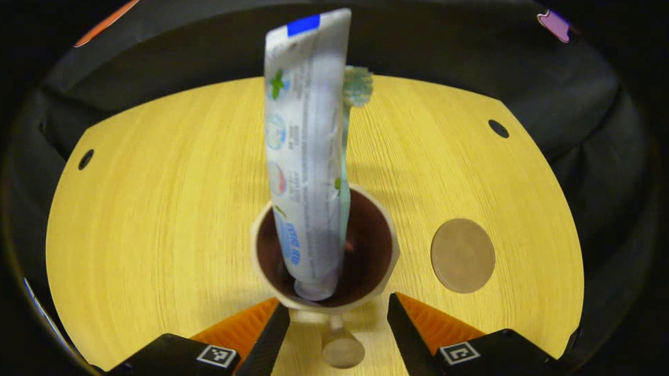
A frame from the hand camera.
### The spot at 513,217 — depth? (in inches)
about 9.3 inches

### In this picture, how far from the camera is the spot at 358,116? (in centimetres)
about 30.3 centimetres

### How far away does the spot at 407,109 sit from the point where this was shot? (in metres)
about 0.328 metres

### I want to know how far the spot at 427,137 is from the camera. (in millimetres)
about 295 millimetres

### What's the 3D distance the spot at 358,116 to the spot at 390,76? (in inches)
about 6.5 inches

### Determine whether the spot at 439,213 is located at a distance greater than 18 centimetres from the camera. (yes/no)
yes

